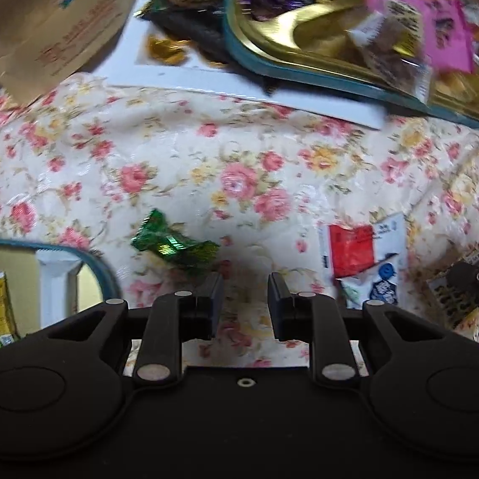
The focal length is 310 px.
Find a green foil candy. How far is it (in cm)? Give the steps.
Location: (171, 242)
Edges: (140, 225), (211, 267)
Span in pixels = sqrt((211 - 140)^2 + (267 - 225)^2) = 82 px
Actual span ≈ 6.0 cm
Distance = focal length * actual span / span in pixels = 310 * 6.0 / 82 = 22.7 cm
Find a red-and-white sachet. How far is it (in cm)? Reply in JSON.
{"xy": [354, 250], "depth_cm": 23.3}
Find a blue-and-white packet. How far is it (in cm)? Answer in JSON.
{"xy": [381, 284], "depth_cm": 22.4}
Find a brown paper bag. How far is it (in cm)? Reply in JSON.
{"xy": [46, 4], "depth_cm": 16.5}
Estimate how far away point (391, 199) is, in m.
0.249
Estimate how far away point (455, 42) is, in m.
0.205
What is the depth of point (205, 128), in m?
0.239
